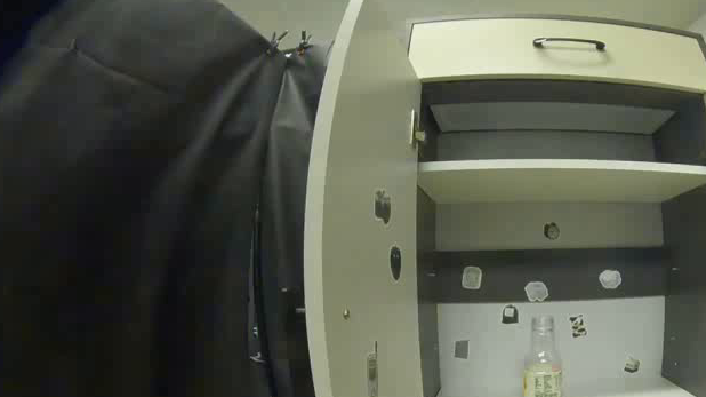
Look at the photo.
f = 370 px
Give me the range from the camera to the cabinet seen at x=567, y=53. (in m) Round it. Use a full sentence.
From where the picture was taken, the cabinet seen at x=567, y=53 is about 0.45 m away.
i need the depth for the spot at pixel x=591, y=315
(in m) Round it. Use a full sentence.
The spot at pixel x=591, y=315 appears at a camera distance of 0.56 m.
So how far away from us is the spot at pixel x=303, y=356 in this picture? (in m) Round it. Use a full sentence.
The spot at pixel x=303, y=356 is at a depth of 0.81 m.
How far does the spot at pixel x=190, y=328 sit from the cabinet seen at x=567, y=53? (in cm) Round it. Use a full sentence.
The distance separating the cabinet seen at x=567, y=53 and the spot at pixel x=190, y=328 is roughly 91 cm.
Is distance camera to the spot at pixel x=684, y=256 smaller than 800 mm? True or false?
true
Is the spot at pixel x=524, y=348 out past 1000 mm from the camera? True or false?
false
